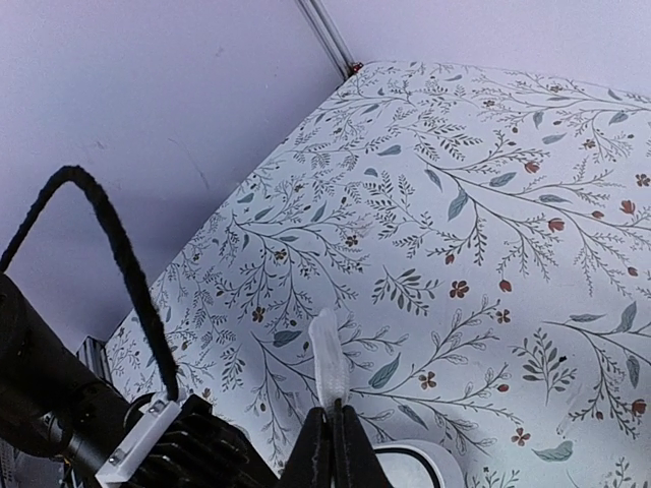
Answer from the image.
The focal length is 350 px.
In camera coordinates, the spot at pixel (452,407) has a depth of 22.0 cm.
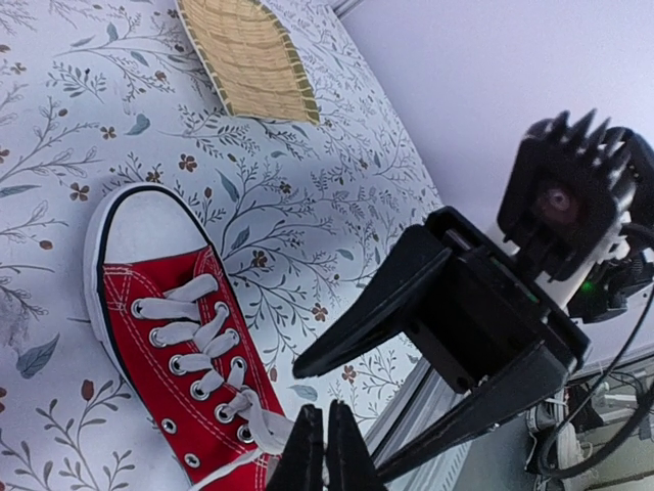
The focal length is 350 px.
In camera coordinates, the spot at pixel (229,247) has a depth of 25.8 cm.
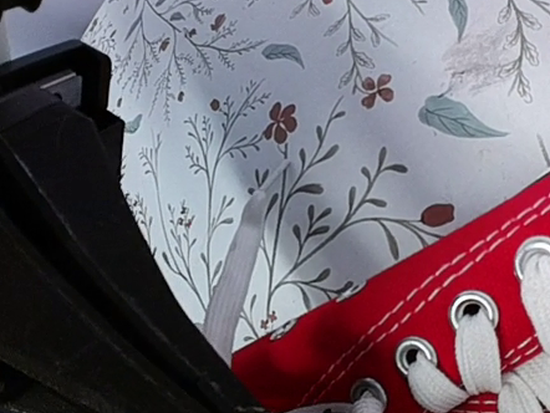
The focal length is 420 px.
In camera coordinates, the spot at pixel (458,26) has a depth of 13.3 cm.
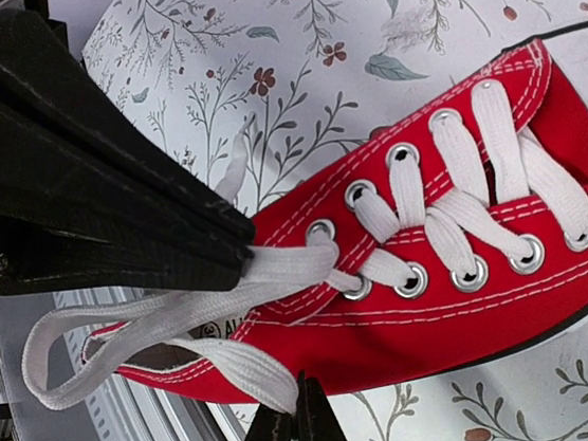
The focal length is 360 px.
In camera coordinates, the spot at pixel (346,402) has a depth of 14.3 cm.
